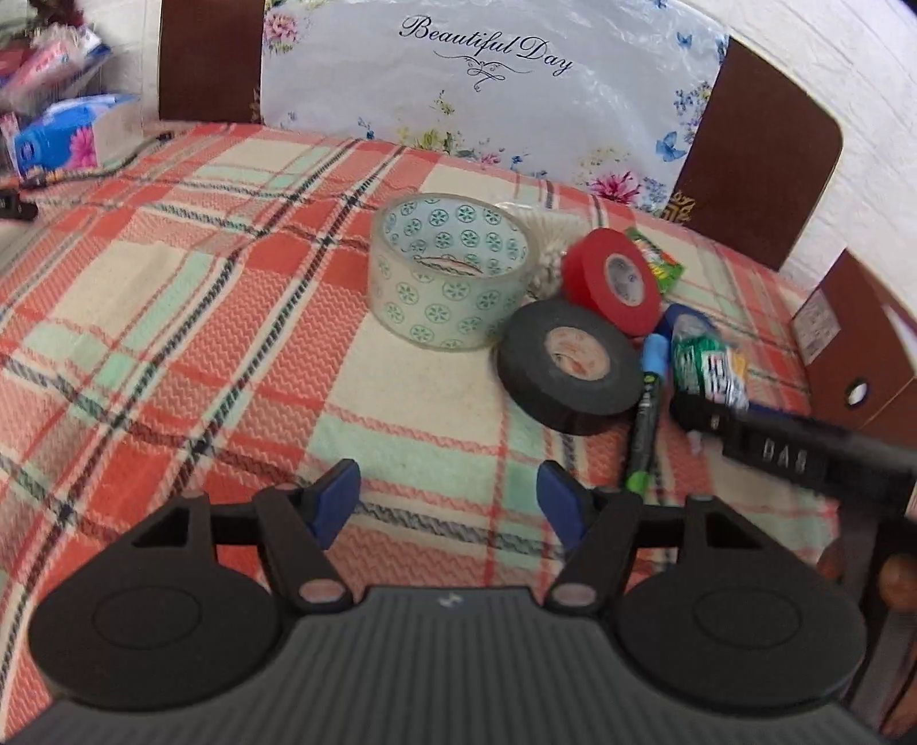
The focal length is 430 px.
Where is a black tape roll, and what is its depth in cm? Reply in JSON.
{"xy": [571, 364], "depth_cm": 19.8}
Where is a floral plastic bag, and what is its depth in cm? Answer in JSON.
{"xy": [488, 91], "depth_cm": 35.3}
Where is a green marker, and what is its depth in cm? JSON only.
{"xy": [645, 424], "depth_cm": 18.7}
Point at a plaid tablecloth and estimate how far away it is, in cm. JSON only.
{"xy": [172, 321], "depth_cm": 18.5}
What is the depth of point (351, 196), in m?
0.283
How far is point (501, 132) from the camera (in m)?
0.383
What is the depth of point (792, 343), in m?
0.307
